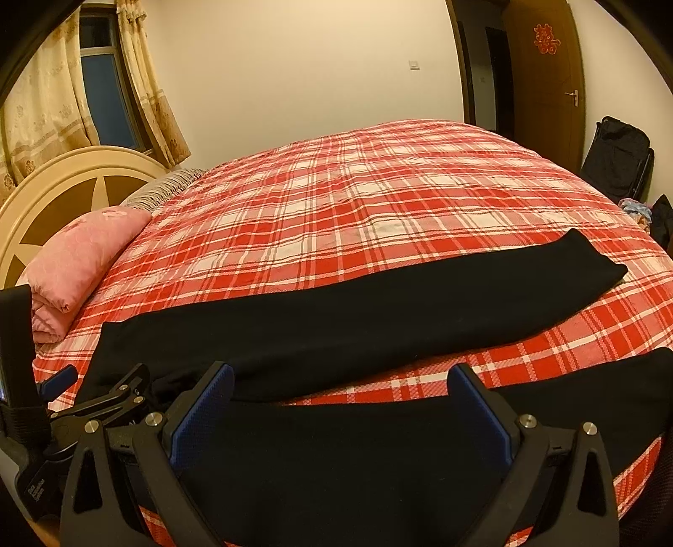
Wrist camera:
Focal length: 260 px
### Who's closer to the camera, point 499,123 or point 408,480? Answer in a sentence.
Between point 499,123 and point 408,480, the one more in the foreground is point 408,480.

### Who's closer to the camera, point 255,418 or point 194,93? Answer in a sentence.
Between point 255,418 and point 194,93, the one more in the foreground is point 255,418.

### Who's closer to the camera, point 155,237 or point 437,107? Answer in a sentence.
Between point 155,237 and point 437,107, the one more in the foreground is point 155,237.

